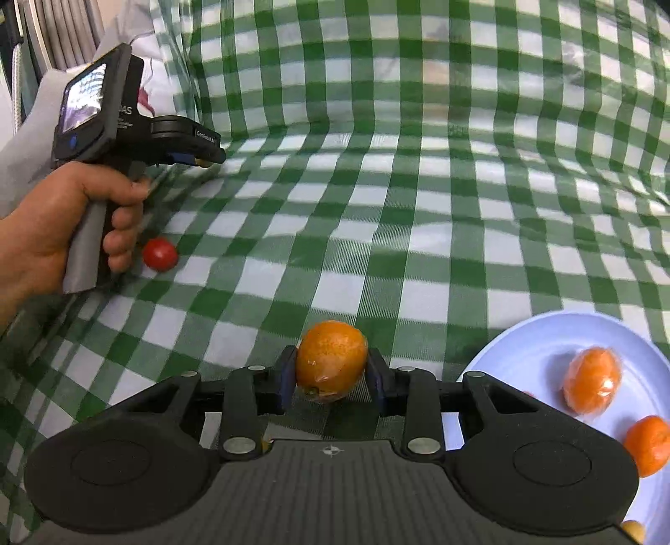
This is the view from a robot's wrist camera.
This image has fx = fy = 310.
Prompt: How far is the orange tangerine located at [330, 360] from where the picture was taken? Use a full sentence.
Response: The estimated depth of the orange tangerine located at [330, 360] from the camera is 12.3 centimetres.

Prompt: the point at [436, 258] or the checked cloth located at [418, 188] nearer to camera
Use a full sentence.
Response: Looking at the point at [436, 258] and the checked cloth located at [418, 188], the camera sits closer to the point at [436, 258].

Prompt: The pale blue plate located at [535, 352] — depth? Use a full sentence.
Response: Seen from the camera, the pale blue plate located at [535, 352] lies at a depth of 15.6 centimetres.

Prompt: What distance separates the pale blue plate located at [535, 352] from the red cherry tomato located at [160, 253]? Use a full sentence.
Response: The red cherry tomato located at [160, 253] lies at a distance from the pale blue plate located at [535, 352] of about 29.1 centimetres.

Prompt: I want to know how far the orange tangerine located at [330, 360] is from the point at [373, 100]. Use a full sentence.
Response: The distance of the orange tangerine located at [330, 360] from the point at [373, 100] is about 34.6 centimetres.

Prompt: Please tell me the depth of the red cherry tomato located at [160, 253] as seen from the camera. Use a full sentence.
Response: In this image, the depth of the red cherry tomato located at [160, 253] is roughly 24.2 centimetres.

